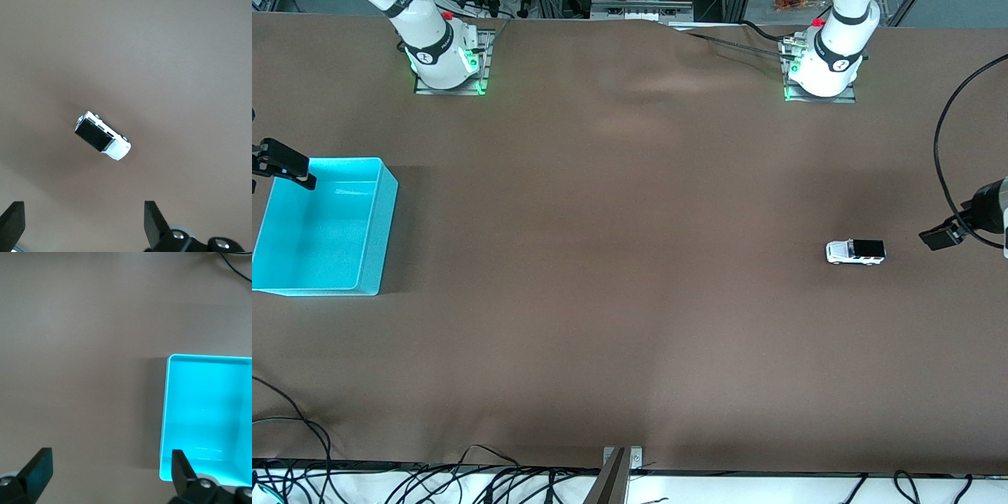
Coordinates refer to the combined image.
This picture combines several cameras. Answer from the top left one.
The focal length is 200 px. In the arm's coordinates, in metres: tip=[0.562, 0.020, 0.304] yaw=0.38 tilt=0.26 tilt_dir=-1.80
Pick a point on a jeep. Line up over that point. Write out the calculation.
Jeep: pixel (102, 136)
Spot straight below the gripper: (113, 114)
Error right in the image ≈ -0.019 m
Error up in the image ≈ -0.033 m
Image right, in the arm's axes = (cos(yaw), sin(yaw)) = (cos(0.38), sin(0.38)) = (0.929, 0.371)
Image up, in the arm's axes = (-sin(yaw), cos(yaw)) = (-0.371, 0.929)
Move = error right × image right + error up × image up = -0.019 × (0.929, 0.371) + (-0.033) × (-0.371, 0.929) = (-0.005, -0.038) m
New position = tip + move = (0.562, 0.020) + (-0.005, -0.038) = (0.557, -0.018) m
Length of the move = √((-0.005)² + (-0.038)²) = 0.038 m
Lined up before moving (within 0.02 m)? 0.038 ≥ 0.02, so no
